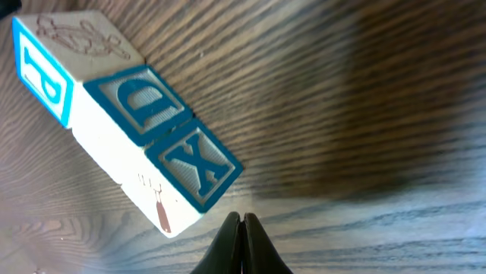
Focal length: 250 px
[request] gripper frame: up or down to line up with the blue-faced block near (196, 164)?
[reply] up
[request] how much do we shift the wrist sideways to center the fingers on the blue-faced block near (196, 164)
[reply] left by 0.016 m
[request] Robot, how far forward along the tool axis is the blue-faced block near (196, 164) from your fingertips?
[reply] 0.006 m
